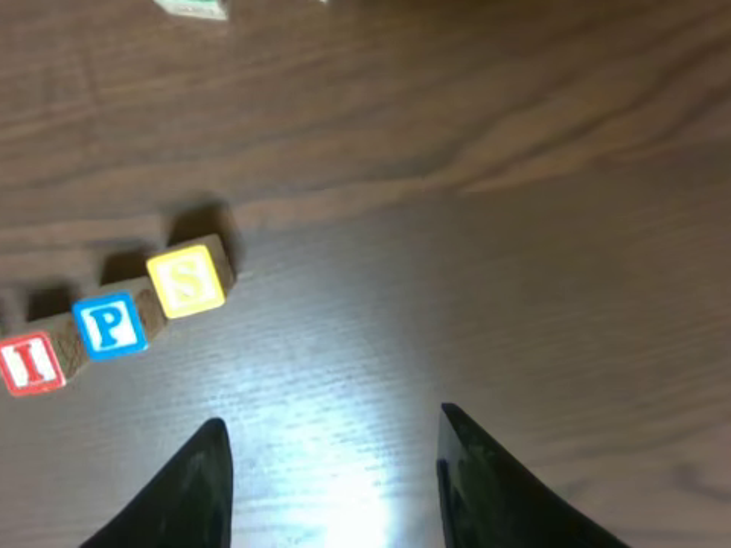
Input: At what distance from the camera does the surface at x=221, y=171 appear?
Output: about 245 millimetres
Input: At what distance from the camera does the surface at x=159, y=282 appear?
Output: about 224 millimetres
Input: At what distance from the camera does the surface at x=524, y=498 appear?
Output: about 63 millimetres
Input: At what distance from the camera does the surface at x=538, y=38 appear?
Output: about 245 millimetres
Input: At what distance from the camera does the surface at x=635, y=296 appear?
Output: about 279 millimetres
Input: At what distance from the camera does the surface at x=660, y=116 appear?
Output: about 258 millimetres
